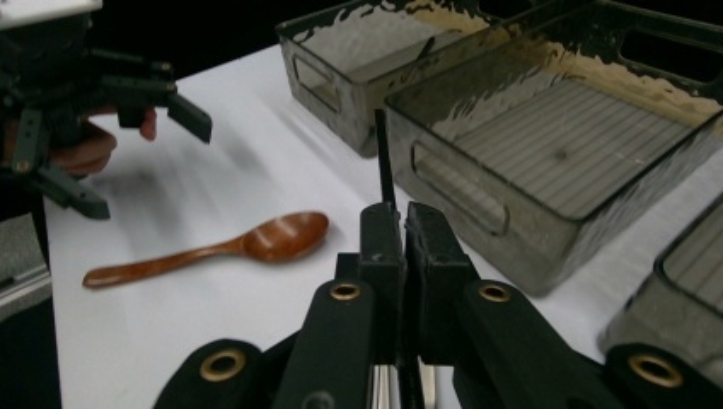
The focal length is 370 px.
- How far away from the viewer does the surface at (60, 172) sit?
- 8.8 inches
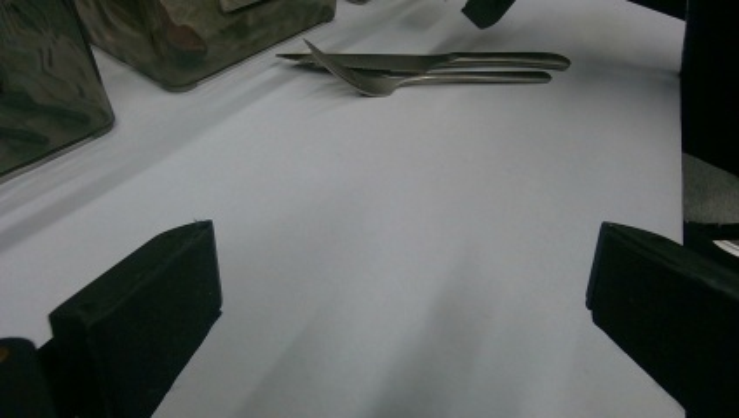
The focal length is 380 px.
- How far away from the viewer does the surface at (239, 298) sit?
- 5.2 inches
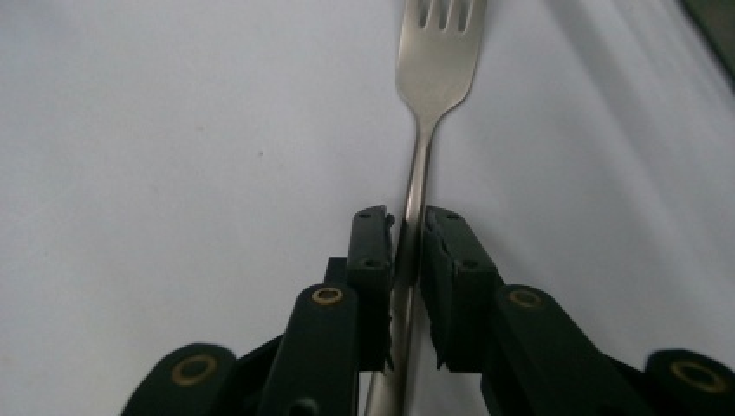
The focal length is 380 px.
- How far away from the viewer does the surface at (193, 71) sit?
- 4.6 inches
